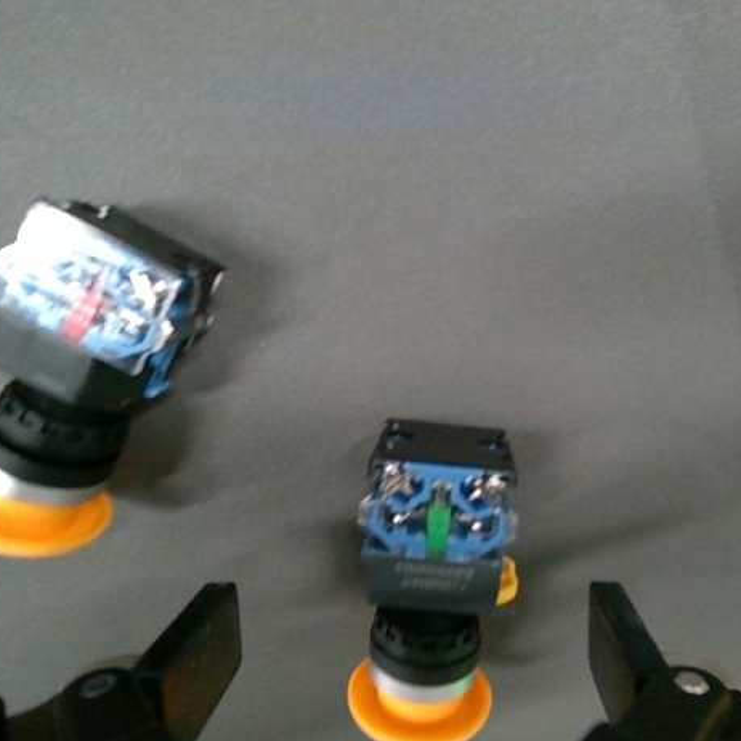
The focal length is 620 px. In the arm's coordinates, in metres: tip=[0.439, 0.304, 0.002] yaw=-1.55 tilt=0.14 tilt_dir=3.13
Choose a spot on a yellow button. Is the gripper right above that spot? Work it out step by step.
Yellow button: at (433, 539)
Where the gripper would land: (401, 613)
Offset right in the picture ≈ 0.010 m
Offset up in the picture ≈ 0.026 m
Picture right, in the arm's axes = (cos(yaw), sin(yaw)) = (cos(-1.55), sin(-1.55)) = (0.021, -1.000)
Picture up, in the arm's axes = (-sin(yaw), cos(yaw)) = (1.000, 0.021)
Move = offset right × picture right + offset up × picture up = 0.010 × (0.021, -1.000) + 0.026 × (1.000, 0.021) = (0.026, -0.009) m
Goal = tip + move = (0.439, 0.304) + (0.026, -0.009) = (0.465, 0.295) m
Length of the move = √(0.026² + (-0.009)²) = 0.028 m
Lined up (within 0.02 m)? 0.028 ≥ 0.02, so no
